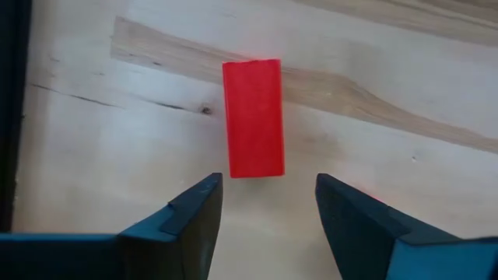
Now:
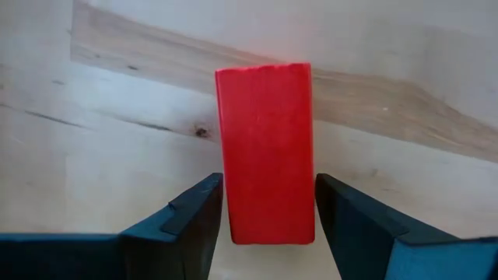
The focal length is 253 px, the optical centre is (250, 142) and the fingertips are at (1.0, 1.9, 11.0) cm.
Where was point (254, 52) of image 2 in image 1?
[241, 54]
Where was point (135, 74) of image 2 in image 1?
[159, 68]
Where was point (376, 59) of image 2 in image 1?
[320, 60]
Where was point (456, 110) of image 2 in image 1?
[374, 95]
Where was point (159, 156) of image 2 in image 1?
[174, 129]
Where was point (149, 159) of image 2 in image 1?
[166, 131]
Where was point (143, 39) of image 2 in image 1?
[165, 43]
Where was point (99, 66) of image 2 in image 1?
[132, 62]
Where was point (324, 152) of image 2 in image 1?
[290, 123]
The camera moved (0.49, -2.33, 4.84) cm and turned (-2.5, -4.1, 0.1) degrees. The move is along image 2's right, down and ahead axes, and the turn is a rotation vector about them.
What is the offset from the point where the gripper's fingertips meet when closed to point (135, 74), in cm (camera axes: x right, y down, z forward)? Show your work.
Same point in image 1: (159, 68)
Lens distortion: small
With the camera's turn undone = (159, 68) rotated by (2.5, 4.1, -0.1) degrees = (178, 58)
Disparity in x = 178 - 135 = 43 px
Pixels from centre = 178 - 250 = -72 px
Depth = (focal length * move right - pixels from centre * move ahead) / disparity = (253 * 0.49 - (-72) * 4.84) / 43 = (123.97 - (-348.48)) / 43 = 472.45 / 43 = 11.0 cm
Right of the camera = (x - centre x) * depth / focal length = (135 - 250) * 11.0 / 253 = -5.0 cm
Down from the camera = (y - centre y) * depth / focal length = (74 - 142) * 11.0 / 253 = -3.0 cm
Offset = (right, down, depth) - fingertips = (-5.0, -3.0, 11.0) - (1.0, 1.9, 11.0) = (-6.0, -4.9, 0.0) cm
Between the fingers? no
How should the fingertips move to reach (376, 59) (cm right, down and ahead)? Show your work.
Same point in image 1: (320, 60)
Lens distortion: small
With the camera's turn undone = (320, 60) rotated by (2.5, 4.1, -0.1) degrees = (341, 45)
Disparity in x = 341 - 376 = -35 px
Pixels from centre = 341 - 250 = 91 px
Depth = (focal length * move right - pixels from centre * move ahead) / disparity = (253 * 0.49 - 91 * 4.84) / (-35) = (123.97 - 440.44) / (-35) = -316.47 / (-35) = 9.0 cm
Right of the camera = (x - centre x) * depth / focal length = (376 - 250) * 9.0 / 253 = 4.5 cm
Down from the camera = (y - centre y) * depth / focal length = (59 - 142) * 9.0 / 253 = -3.0 cm
Offset = (right, down, depth) - fingertips = (4.5, -3.0, 9.0) - (1.0, 1.9, 11.0) = (3.5, -4.9, -2.0) cm
Between the fingers? no
